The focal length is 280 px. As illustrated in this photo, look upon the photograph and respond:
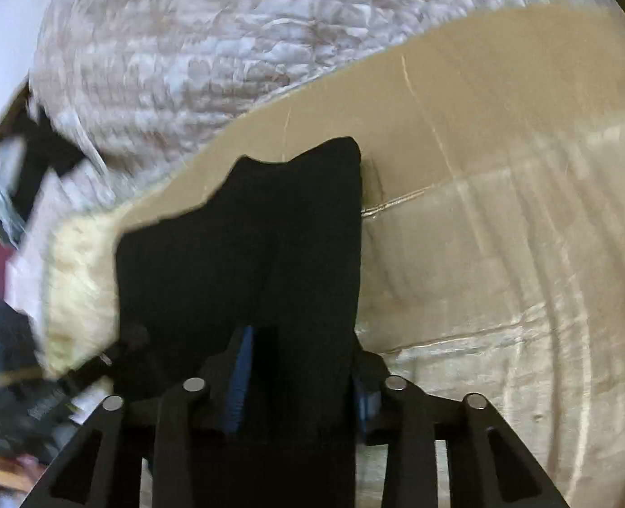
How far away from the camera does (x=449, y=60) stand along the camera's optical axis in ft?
0.470

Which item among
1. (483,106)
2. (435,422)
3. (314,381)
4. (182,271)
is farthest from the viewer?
(182,271)

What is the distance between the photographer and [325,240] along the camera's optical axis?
12.5cm

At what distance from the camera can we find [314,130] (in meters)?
0.196

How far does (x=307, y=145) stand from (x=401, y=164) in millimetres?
81

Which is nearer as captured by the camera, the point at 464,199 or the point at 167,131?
the point at 464,199

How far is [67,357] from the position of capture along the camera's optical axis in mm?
303

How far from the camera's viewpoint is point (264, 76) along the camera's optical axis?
0.316m

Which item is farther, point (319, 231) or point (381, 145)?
point (381, 145)

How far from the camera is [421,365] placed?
0.303 feet

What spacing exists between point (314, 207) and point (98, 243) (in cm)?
44.3

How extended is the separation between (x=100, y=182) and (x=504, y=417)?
662 millimetres

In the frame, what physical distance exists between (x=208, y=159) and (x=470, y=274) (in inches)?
10.84

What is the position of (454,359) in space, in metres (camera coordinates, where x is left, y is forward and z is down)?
(-0.052, 0.086, 0.038)

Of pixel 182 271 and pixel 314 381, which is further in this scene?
pixel 182 271

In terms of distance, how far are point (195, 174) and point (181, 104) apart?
169mm

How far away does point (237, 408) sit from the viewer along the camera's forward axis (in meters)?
0.068

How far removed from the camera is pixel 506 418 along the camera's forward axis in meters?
0.065

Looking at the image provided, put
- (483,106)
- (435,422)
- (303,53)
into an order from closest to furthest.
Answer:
1. (435,422)
2. (483,106)
3. (303,53)

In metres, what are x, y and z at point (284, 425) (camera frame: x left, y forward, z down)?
(0.010, 0.092, 0.066)

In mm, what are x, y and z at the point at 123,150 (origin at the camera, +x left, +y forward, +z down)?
(360, 415, -205)

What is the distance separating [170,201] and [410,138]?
27.9 cm

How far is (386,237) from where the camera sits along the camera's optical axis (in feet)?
0.411
